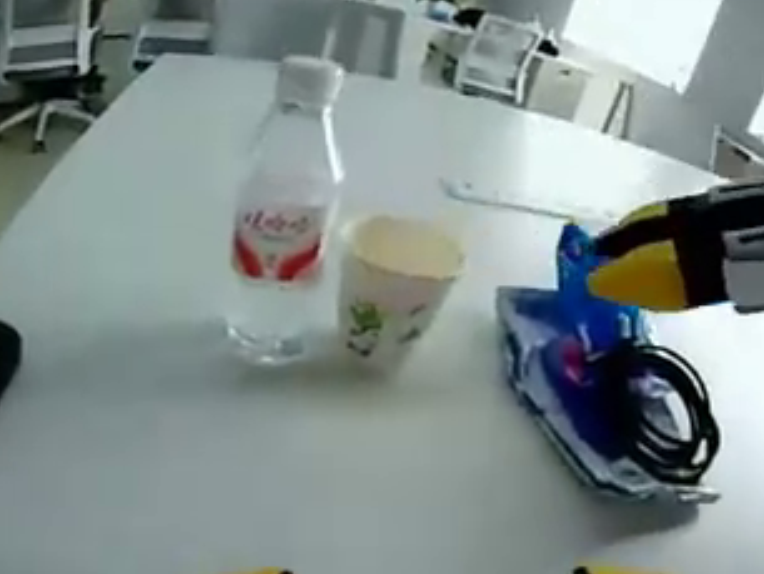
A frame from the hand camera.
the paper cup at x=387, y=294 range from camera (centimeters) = 29
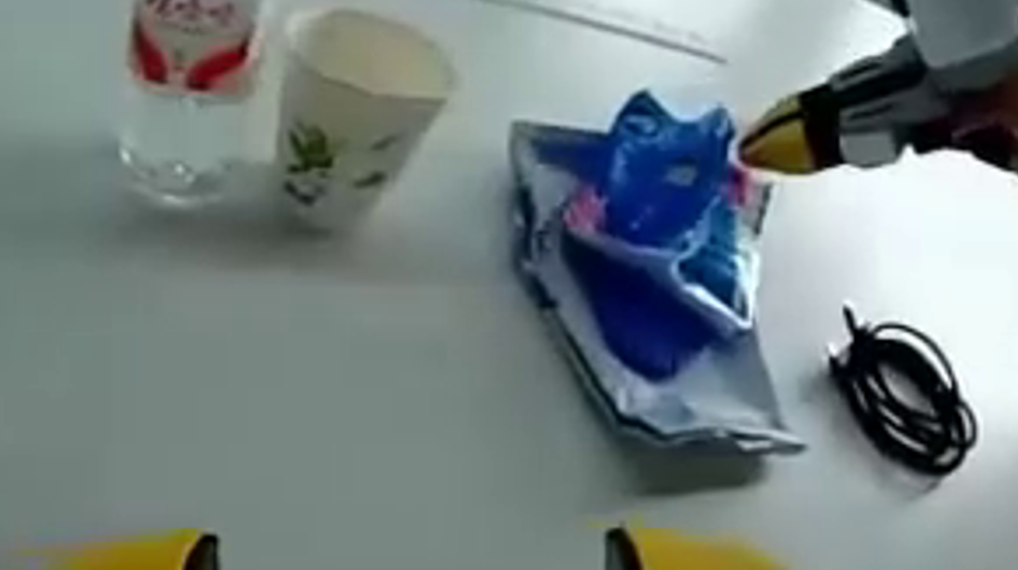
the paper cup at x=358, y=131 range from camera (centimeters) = 29
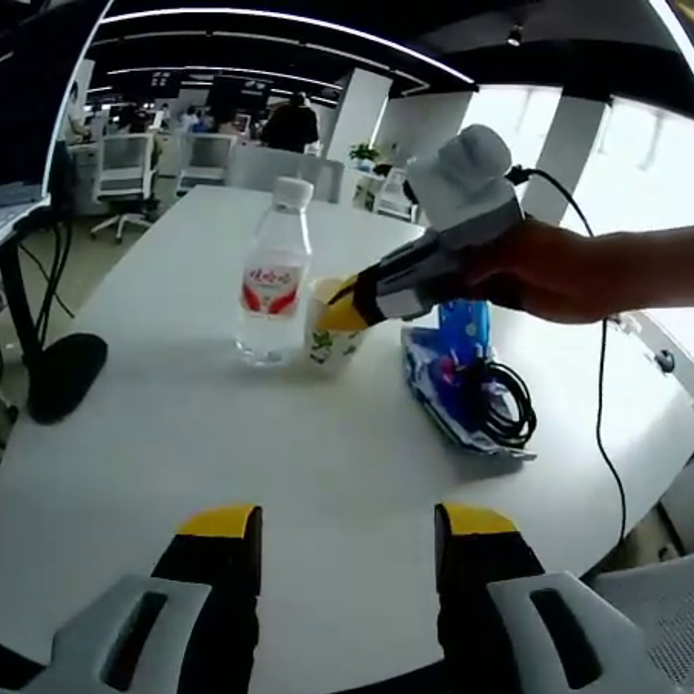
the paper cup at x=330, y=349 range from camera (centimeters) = 30
